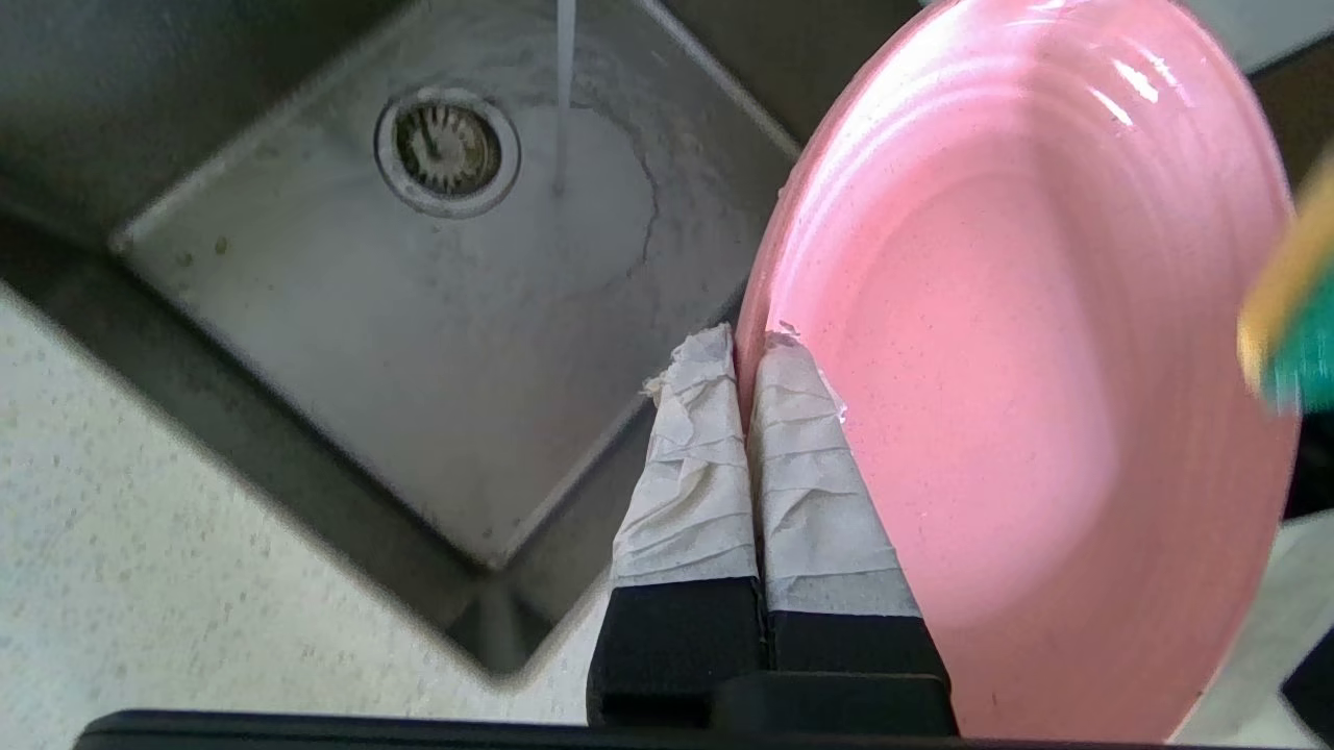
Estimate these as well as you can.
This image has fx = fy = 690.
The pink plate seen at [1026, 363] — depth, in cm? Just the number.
18.7

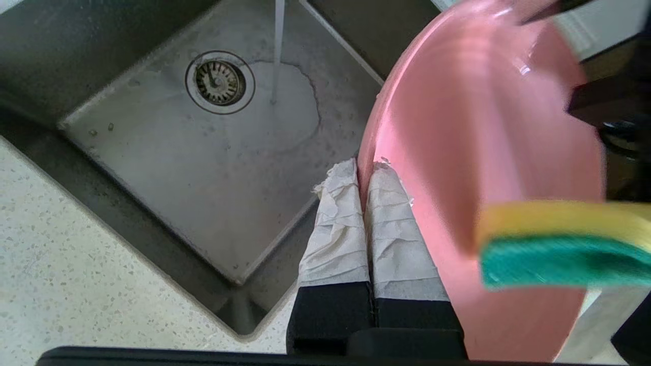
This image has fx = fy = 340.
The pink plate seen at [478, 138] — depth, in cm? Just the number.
18.2

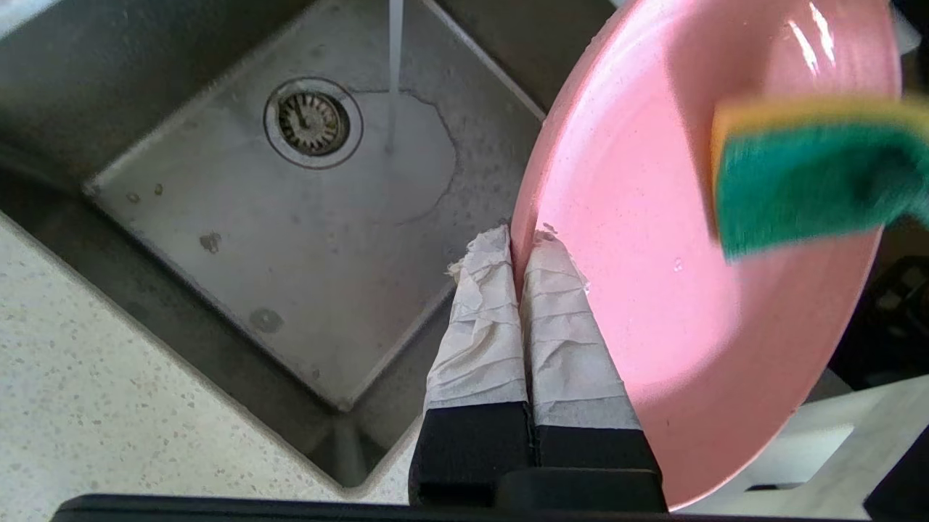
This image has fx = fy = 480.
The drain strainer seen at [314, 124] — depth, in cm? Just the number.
59.4

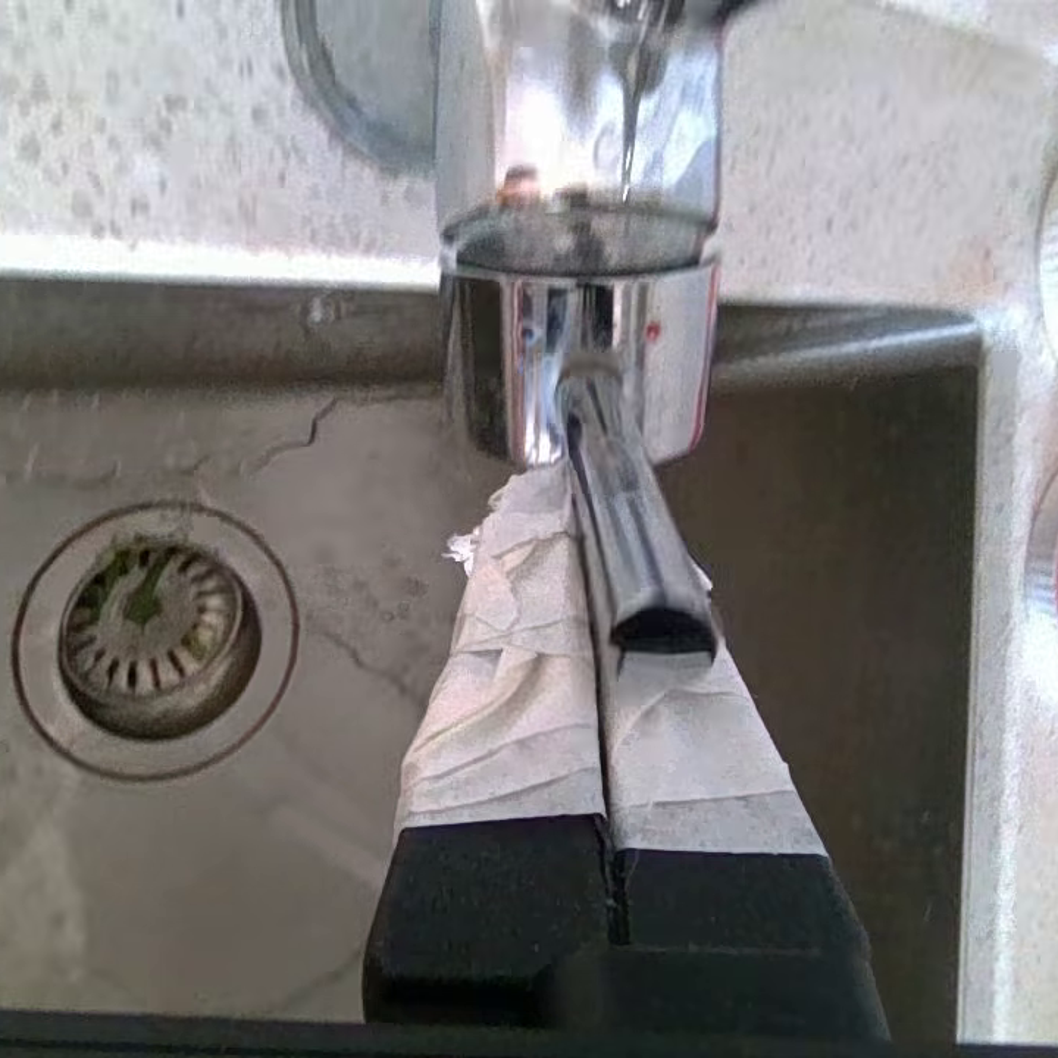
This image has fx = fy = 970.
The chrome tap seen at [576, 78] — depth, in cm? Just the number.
14.2

